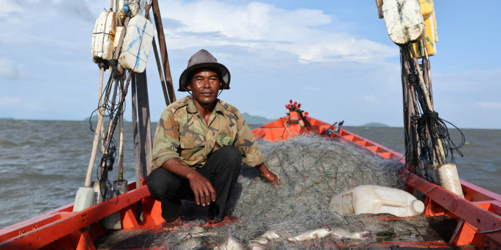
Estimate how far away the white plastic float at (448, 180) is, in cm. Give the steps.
Opposite edges: (451, 163), (460, 196)
Actual size ≈ 27.8 cm
Apparent size = √((460 - 451)² + (196 - 163)²) = 34 px
Focal length ≈ 350 px
Distance from the camera = focal length · actual size / apparent size = 350 · 27.8 / 34 = 286.2 cm
